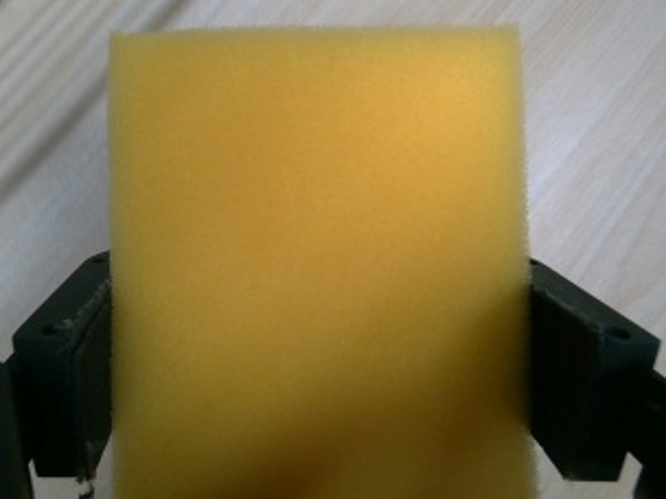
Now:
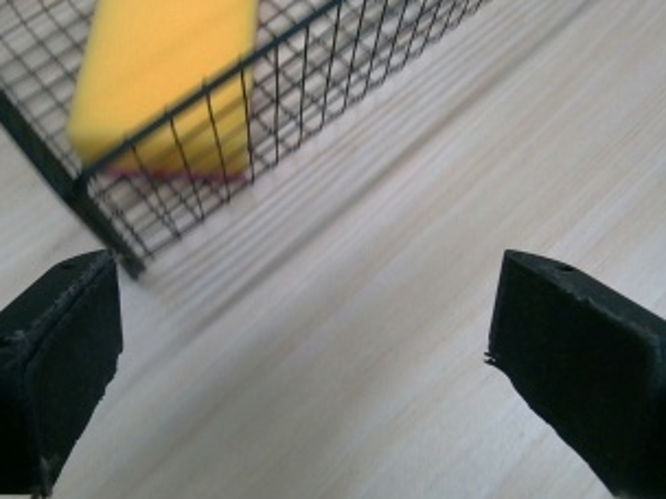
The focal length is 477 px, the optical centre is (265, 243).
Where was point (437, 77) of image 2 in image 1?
out of view
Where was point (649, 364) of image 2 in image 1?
on the gripper
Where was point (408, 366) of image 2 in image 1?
hidden
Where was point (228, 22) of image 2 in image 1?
out of view
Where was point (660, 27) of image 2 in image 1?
out of view
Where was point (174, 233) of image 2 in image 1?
out of view
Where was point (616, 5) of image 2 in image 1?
out of view
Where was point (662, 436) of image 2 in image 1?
on the gripper
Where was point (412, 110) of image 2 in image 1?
out of view
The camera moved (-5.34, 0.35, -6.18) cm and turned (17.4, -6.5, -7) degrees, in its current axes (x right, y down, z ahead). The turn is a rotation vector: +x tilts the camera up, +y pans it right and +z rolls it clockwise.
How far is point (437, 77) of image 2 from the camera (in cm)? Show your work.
Same point in image 1: out of view, so can't triangulate
Depth by eye ≈ 22.5 cm
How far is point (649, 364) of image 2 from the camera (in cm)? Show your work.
Same point in image 1: it moves with the camera, so can't triangulate
Depth by eye ≈ 6.2 cm
